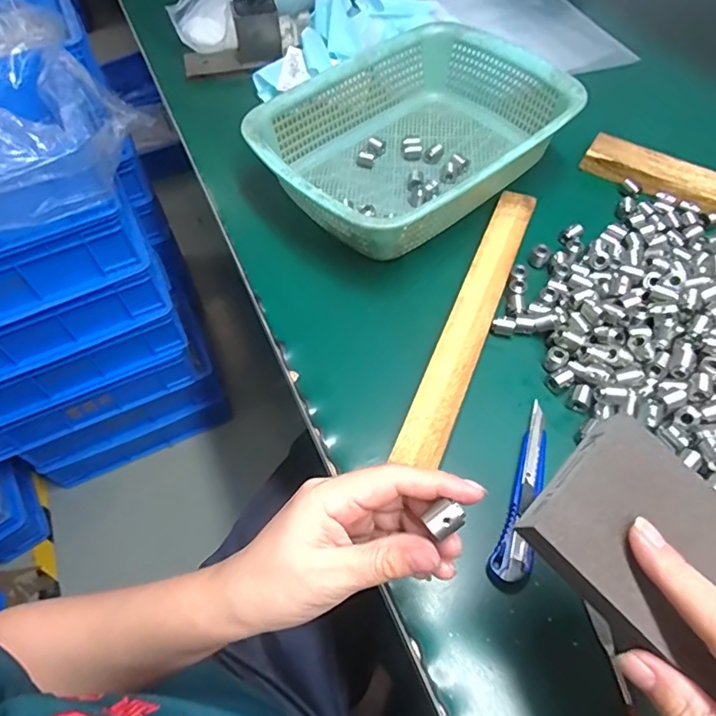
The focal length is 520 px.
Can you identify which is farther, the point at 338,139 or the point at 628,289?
the point at 338,139

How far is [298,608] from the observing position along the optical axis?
245mm

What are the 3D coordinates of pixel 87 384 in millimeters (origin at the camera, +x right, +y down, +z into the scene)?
(-480, 48, 925)

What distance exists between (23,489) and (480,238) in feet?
3.498

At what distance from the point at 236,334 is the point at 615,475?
1173mm

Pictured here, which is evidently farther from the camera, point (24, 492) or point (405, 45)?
point (24, 492)

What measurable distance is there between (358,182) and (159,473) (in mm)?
934

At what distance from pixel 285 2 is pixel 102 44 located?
2109mm

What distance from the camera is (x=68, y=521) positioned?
115.7 centimetres

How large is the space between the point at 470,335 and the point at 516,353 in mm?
43

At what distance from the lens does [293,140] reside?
1.795 ft

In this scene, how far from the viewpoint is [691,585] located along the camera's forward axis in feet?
0.622

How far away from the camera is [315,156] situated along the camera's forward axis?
571 millimetres

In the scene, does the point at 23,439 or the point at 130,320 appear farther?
the point at 23,439

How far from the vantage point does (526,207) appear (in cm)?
51.0

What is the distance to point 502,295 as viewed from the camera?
1.485 feet

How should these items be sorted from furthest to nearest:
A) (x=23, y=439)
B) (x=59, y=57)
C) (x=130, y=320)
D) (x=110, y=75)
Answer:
(x=110, y=75), (x=23, y=439), (x=130, y=320), (x=59, y=57)

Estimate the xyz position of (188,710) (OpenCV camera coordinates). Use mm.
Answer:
(-78, 162, 241)

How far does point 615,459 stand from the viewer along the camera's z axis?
22.0 centimetres

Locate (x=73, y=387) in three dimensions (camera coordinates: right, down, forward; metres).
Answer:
(-0.497, 0.051, 0.912)

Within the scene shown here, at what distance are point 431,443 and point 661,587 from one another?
188mm

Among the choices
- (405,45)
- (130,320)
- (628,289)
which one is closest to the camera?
(628,289)

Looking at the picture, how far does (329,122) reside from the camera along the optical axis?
0.568m
